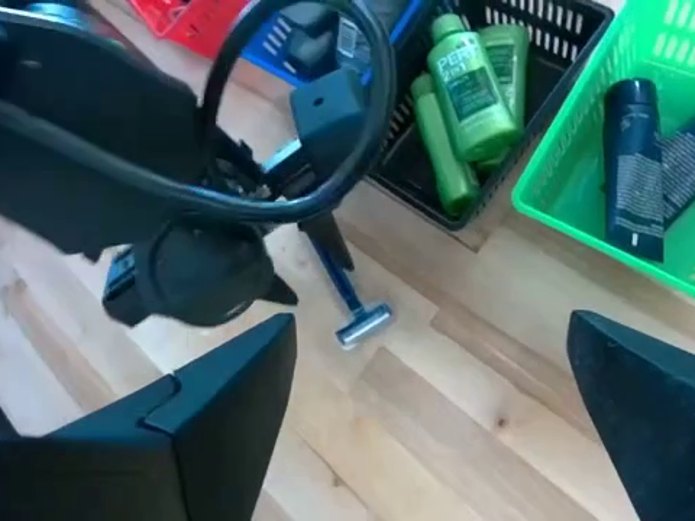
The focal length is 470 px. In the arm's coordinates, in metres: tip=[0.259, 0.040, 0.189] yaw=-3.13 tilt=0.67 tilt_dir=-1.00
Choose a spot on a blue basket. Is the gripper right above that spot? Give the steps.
Blue basket: pixel (264, 49)
Where the gripper would land: (541, 349)
Offset right in the picture ~ -0.184 m
Offset up in the picture ~ 0.220 m
Picture right, in the arm's axes = (cos(yaw), sin(yaw)) = (cos(-3.13), sin(-3.13)) = (-1.000, -0.012)
Picture up, in the arm's axes = (-sin(yaw), cos(yaw)) = (0.012, -1.000)
Move = offset right * picture right + offset up * picture up = -0.184 * (-1.000, -0.012) + 0.220 * (0.012, -1.000) = (0.187, -0.218) m
New position = tip + move = (0.259, 0.040) + (0.187, -0.218) = (0.446, -0.178) m
Distance to move = sqrt(0.187**2 + (-0.218)**2) = 0.287 m
Lined up (within 0.02 m)? 0.287 >= 0.02, so no
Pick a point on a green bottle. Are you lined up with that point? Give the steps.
Green bottle: pixel (485, 130)
Where the gripper would land: (541, 349)
Offset right in the picture ~ -0.019 m
Offset up in the picture ~ 0.122 m
Picture right, in the arm's axes = (cos(yaw), sin(yaw)) = (cos(-3.13), sin(-3.13)) = (-1.000, -0.012)
Picture up, in the arm's axes = (-sin(yaw), cos(yaw)) = (0.012, -1.000)
Move = offset right * picture right + offset up * picture up = -0.019 * (-1.000, -0.012) + 0.122 * (0.012, -1.000) = (0.020, -0.122) m
New position = tip + move = (0.259, 0.040) + (0.020, -0.122) = (0.279, -0.082) m
Distance to move = sqrt(0.020**2 + (-0.122)**2) = 0.124 m
Lined up (within 0.02 m)? 0.124 >= 0.02, so no
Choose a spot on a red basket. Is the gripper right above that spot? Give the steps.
Red basket: pixel (190, 22)
Where the gripper would land: (541, 349)
Offset right in the picture ~ -0.260 m
Offset up in the picture ~ 0.265 m
Picture right, in the arm's axes = (cos(yaw), sin(yaw)) = (cos(-3.13), sin(-3.13)) = (-1.000, -0.012)
Picture up, in the arm's axes = (-sin(yaw), cos(yaw)) = (0.012, -1.000)
Move = offset right * picture right + offset up * picture up = -0.260 * (-1.000, -0.012) + 0.265 * (0.012, -1.000) = (0.263, -0.262) m
New position = tip + move = (0.259, 0.040) + (0.263, -0.262) = (0.522, -0.222) m
Distance to move = sqrt(0.263**2 + (-0.262)**2) = 0.371 m
Lined up (within 0.02 m)? 0.371 >= 0.02, so no
